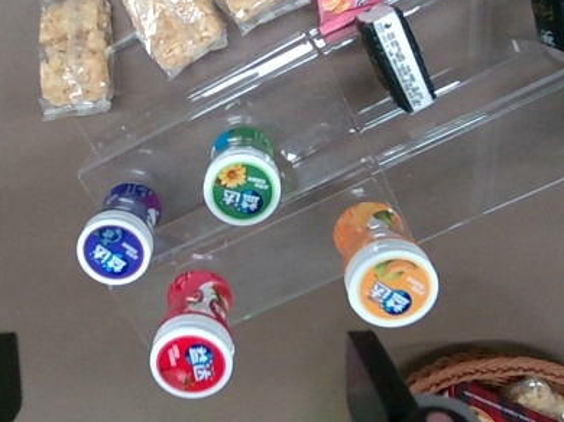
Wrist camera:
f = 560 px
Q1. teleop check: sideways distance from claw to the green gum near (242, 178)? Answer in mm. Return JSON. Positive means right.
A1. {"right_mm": 22}

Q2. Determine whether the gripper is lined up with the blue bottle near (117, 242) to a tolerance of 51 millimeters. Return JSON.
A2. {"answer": false}

